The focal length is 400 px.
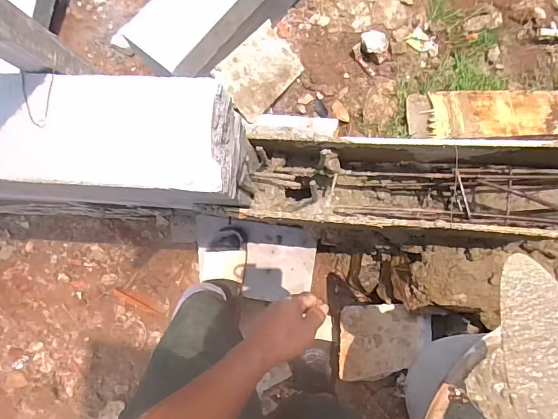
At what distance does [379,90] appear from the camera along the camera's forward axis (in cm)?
137.6

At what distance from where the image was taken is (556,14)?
1473mm

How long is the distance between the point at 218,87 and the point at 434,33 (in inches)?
53.18

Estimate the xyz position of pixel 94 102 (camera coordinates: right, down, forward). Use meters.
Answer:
(-0.167, -0.097, 0.363)

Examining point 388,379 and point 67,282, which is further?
point 67,282

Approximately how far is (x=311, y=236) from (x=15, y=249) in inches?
34.41

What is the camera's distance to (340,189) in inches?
30.38

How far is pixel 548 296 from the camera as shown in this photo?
34.8 cm

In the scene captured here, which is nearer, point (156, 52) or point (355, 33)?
point (156, 52)

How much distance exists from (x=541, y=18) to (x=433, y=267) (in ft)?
4.061

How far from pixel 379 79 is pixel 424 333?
0.876m

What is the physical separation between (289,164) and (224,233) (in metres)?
0.368

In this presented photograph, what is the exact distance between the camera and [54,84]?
1.195ft

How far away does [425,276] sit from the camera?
0.792 meters

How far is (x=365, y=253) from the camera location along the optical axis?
1.027 meters

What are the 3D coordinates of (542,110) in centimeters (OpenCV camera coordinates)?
(87.7, -32.9, 134.6)

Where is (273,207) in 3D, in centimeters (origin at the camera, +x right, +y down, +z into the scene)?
(-1.0, -0.4, 65.1)

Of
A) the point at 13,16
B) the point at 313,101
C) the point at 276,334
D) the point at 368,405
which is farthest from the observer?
the point at 313,101

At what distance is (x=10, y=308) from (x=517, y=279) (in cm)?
129.6

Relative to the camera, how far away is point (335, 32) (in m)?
1.428

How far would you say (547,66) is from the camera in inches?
57.40

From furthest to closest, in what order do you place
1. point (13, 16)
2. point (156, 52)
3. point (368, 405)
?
point (156, 52)
point (368, 405)
point (13, 16)
